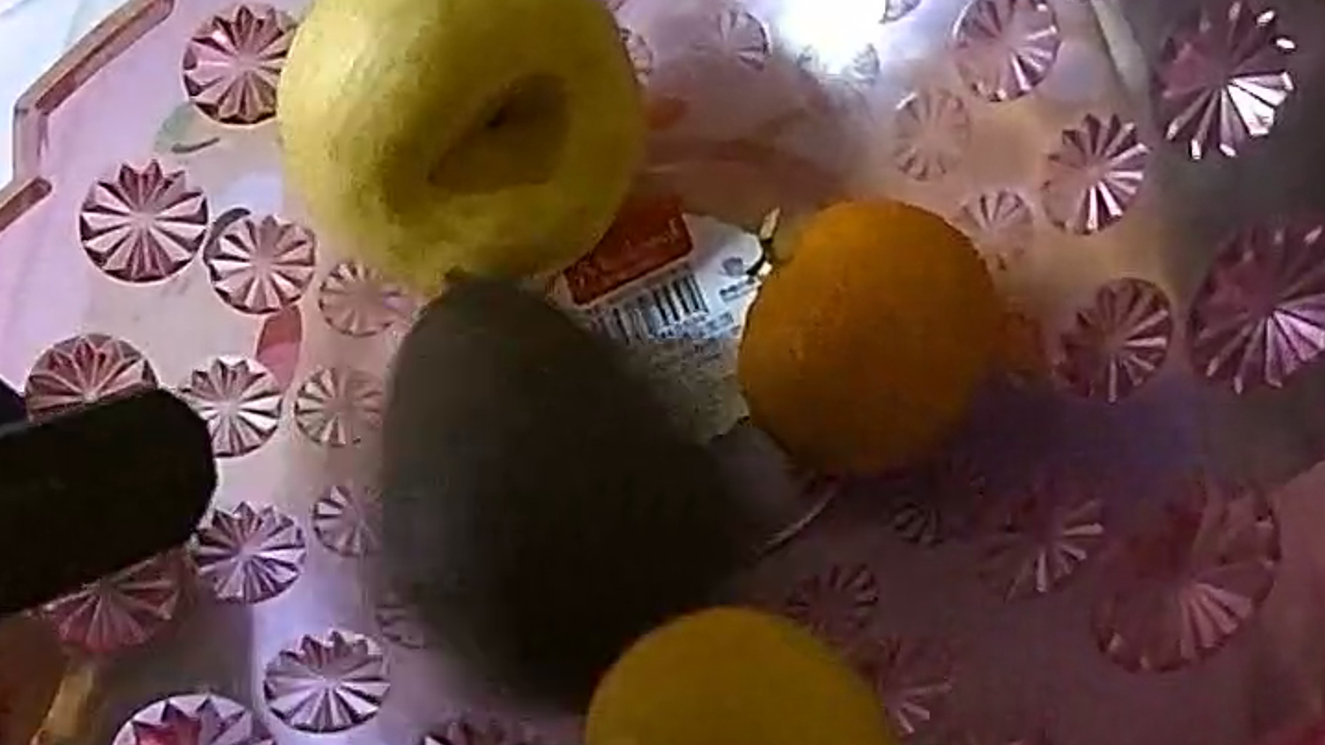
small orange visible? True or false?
True
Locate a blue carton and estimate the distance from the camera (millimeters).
Blue carton not visible
